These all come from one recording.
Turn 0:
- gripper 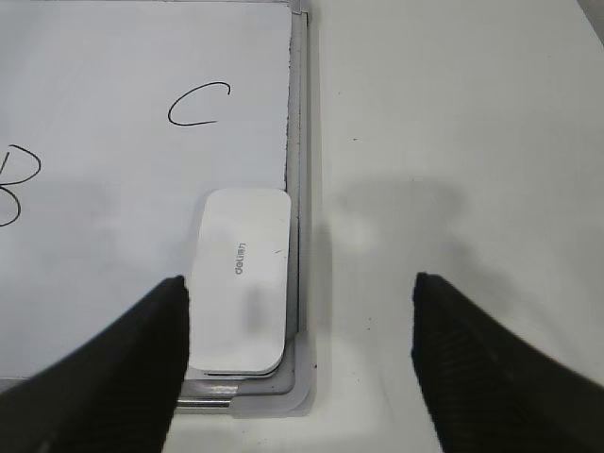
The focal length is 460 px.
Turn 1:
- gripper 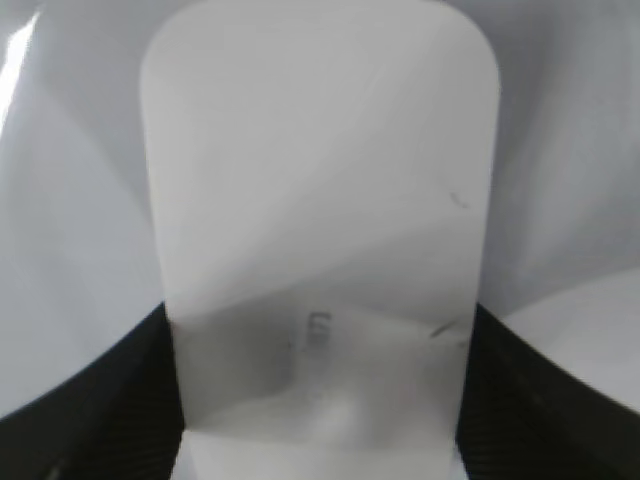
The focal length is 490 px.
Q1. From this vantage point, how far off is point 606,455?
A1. 6.2 centimeters from the camera.

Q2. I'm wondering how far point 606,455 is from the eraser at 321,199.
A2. roughly 5.5 centimeters

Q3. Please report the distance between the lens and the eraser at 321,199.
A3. Looks like 8.7 centimeters.

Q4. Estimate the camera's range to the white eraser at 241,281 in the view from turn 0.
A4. I'd estimate 29.0 centimeters.

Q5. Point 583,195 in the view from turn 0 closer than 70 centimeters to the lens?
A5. Yes

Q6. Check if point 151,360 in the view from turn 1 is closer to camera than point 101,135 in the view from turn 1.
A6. Yes

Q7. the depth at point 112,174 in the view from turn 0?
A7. I'd estimate 38.2 centimeters.

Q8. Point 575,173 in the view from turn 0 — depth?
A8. Its depth is about 40.0 centimeters.

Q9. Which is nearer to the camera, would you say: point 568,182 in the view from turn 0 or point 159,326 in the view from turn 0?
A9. The nearer one is point 159,326 in the view from turn 0.

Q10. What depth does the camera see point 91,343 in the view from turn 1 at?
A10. Somewhere near 15.0 centimeters.

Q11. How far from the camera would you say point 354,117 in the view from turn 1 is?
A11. It's about 8.2 centimeters away.

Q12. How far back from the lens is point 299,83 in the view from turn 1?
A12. I'd estimate 8.1 centimeters.

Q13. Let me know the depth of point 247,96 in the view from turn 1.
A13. It's 8.2 centimeters away.

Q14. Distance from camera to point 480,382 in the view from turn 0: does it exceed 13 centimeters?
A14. No

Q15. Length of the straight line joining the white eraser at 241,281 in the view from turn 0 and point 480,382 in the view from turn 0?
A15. It's about 21.9 centimeters.

